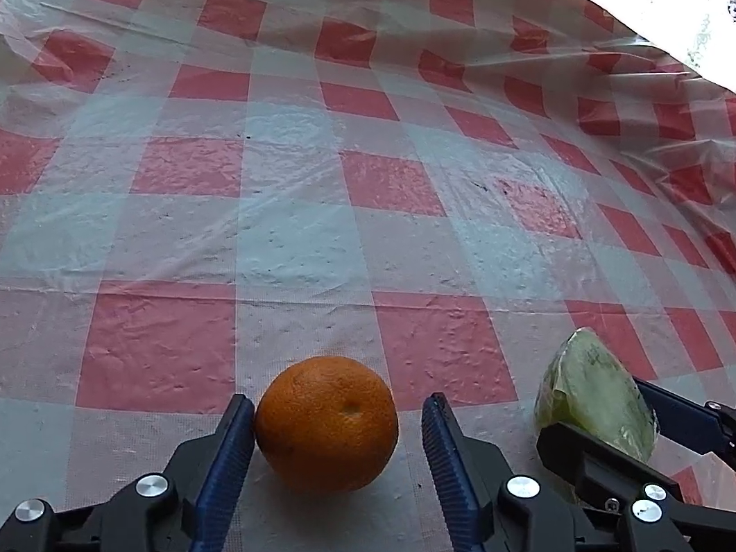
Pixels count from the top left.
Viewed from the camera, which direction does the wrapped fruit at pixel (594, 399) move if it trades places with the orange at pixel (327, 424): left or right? left
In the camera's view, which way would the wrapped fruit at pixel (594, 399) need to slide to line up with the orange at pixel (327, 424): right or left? left
